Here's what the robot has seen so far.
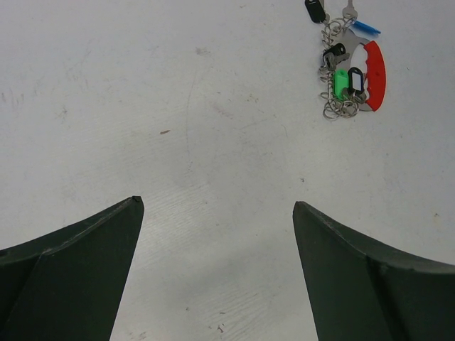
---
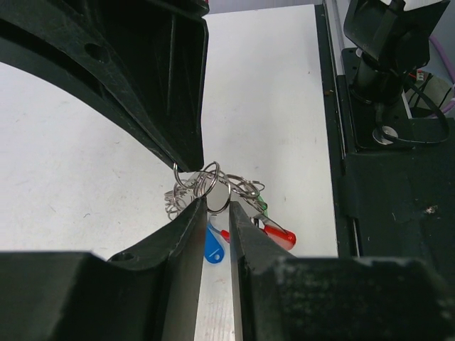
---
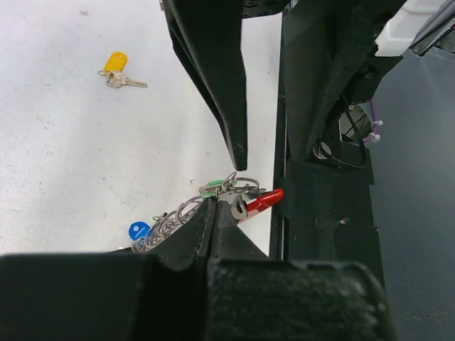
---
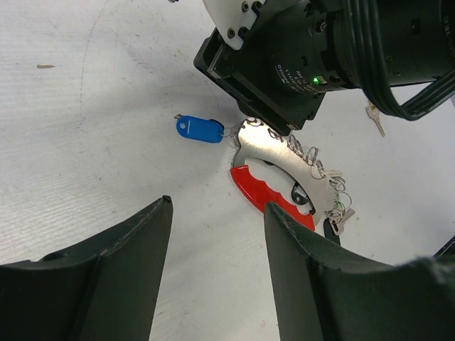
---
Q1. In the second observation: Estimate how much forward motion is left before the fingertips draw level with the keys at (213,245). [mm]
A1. 55 mm forward.

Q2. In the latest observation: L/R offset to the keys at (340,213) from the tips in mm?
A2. 144 mm to the right.

